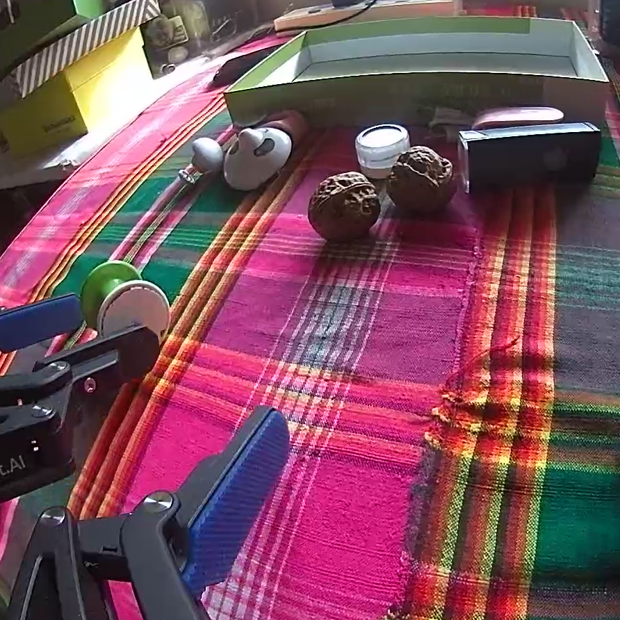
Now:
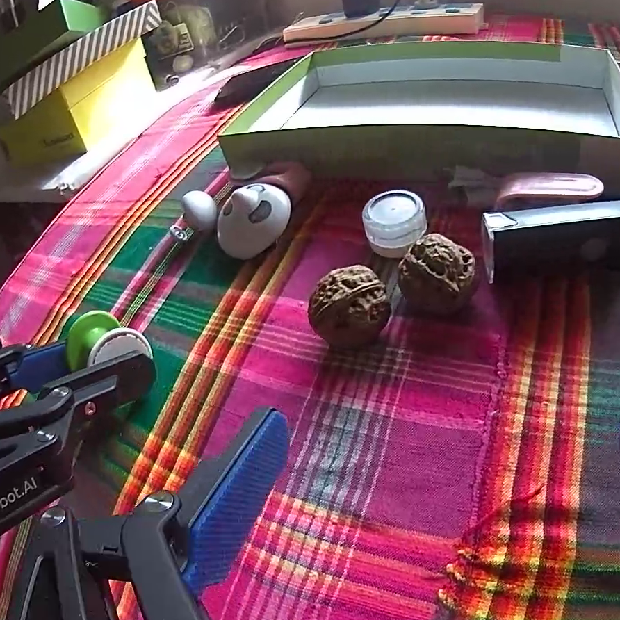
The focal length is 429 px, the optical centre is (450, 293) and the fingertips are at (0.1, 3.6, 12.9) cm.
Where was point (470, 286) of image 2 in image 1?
[449, 185]
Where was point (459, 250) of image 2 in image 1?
[439, 157]
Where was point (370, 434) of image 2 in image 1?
[361, 305]
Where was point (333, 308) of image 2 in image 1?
[331, 201]
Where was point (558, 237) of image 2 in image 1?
[524, 148]
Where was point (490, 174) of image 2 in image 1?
[466, 113]
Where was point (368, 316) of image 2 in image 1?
[361, 208]
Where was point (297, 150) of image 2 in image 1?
[295, 102]
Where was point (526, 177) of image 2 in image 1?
[497, 110]
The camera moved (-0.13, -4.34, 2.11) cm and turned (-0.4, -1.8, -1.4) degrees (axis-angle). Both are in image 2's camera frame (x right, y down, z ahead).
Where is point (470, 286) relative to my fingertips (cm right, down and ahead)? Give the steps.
Same point in image 1: (449, 185)
Lens distortion: small
With the camera's turn undone = (449, 185) rotated by (0.4, 1.8, 1.4) degrees = (465, 182)
Shift in y = 182 - 286 = -104 px
Pixels from centre = 182 - 293 = -111 px
Depth = (focal length * move down - pixels from centre * move ahead) / shift = (429 * (-4.34) - (-111) * 2.11) / (-104) = (-1861.86 - (-234.21)) / (-104) = -1627.65 / (-104) = 15.7 cm
Right of the camera = (x - centre x) * depth / focal length = (470 - 450) * 15.7 / 429 = 0.7 cm
Down from the camera = (y - centre y) * depth / focal length = (286 - 293) * 15.7 / 429 = -0.3 cm
Offset = (right, down, depth) - fingertips = (0.7, -0.3, 15.7) - (0.1, 3.6, 12.9) = (0.6, -3.9, 2.8) cm
If I closed now, would that point be between the fingertips? no
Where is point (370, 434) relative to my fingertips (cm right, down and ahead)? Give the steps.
Same point in image 1: (361, 305)
Lens distortion: small
With the camera's turn undone = (361, 305) rotated by (0.4, 1.8, 1.4) degrees = (375, 300)
Shift in y = 300 - 434 = -134 px
Pixels from centre = 300 - 293 = 7 px
Depth = (focal length * move down - pixels from centre * move ahead) / shift = (429 * (-4.34) - 7 * 2.11) / (-134) = (-1861.86 - 14.77) / (-134) = -1876.63 / (-134) = 14.0 cm
Right of the camera ~ -2.8 cm
Down from the camera ~ 4.9 cm
Offset = (right, down, depth) - fingertips = (-2.8, 4.9, 14.0) - (0.1, 3.6, 12.9) = (-2.9, 1.3, 1.1) cm
If I closed now, would that point be between the fingertips? maybe
